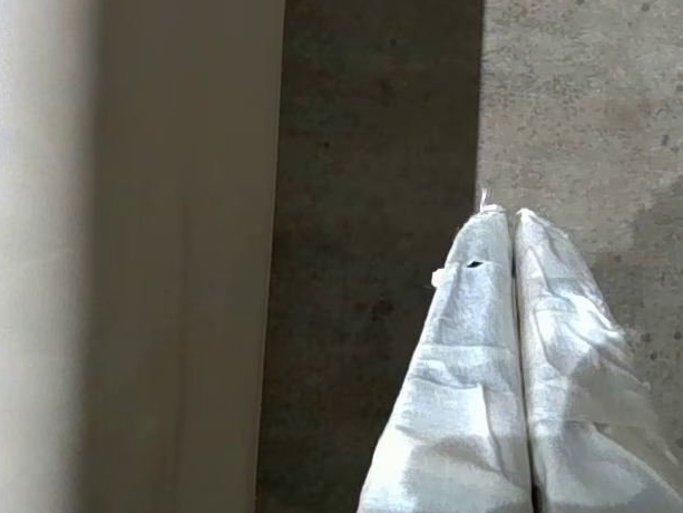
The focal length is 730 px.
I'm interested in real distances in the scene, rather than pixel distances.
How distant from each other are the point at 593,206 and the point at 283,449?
32.2 centimetres

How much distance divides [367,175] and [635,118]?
0.745ft

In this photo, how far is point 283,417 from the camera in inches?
23.74

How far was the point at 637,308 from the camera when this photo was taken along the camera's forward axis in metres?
0.565

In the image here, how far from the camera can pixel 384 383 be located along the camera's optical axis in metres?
0.592

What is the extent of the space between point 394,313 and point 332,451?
0.123 m

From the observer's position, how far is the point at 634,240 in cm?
56.9

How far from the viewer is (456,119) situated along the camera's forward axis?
596 millimetres

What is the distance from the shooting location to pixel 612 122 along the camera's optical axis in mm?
577

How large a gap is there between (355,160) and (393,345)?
0.156 meters

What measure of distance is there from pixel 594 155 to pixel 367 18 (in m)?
0.221

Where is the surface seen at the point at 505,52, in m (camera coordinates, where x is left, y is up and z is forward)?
(-0.137, 0.169, 0.594)

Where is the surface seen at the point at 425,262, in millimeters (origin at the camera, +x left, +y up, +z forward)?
(-70, -5, 593)

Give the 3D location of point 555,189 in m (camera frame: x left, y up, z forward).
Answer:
(-0.176, 0.055, 0.581)

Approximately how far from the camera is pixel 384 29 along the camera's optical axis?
610 mm

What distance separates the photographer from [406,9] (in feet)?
1.995

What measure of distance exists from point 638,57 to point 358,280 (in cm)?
29.7

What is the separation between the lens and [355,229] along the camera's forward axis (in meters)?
0.603
